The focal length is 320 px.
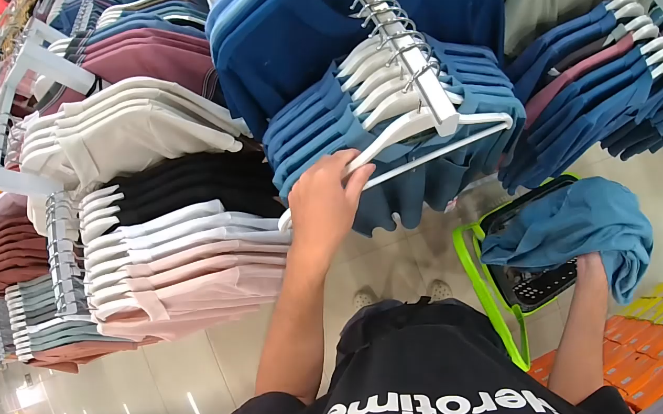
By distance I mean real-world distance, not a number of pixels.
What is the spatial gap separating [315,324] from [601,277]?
1.346 feet

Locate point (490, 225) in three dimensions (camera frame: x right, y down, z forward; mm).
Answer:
(547, 51, 1012)

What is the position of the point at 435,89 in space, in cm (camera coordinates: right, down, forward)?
(8.7, -10.5, 25.6)

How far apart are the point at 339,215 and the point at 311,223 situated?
1.28 inches

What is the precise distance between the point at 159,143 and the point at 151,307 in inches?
11.28

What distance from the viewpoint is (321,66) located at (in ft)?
1.51

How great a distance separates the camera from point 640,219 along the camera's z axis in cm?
29.9

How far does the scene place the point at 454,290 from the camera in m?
1.37

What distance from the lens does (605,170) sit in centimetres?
128.9

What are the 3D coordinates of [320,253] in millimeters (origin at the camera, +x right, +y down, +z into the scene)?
(-13, 52, 352)

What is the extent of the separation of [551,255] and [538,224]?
0.214 feet

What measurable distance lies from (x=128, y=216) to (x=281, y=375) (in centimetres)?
38.5

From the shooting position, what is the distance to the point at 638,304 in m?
1.06

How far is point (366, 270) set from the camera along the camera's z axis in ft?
4.91

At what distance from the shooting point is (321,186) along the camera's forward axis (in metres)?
0.36

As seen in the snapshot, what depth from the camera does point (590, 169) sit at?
1.34 metres

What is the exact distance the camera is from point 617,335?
0.94 metres
